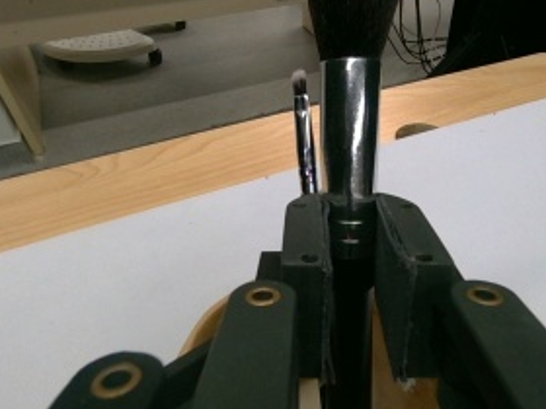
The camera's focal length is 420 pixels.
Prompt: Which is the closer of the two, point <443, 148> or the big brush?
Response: Looks like the big brush.

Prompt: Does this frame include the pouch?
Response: No

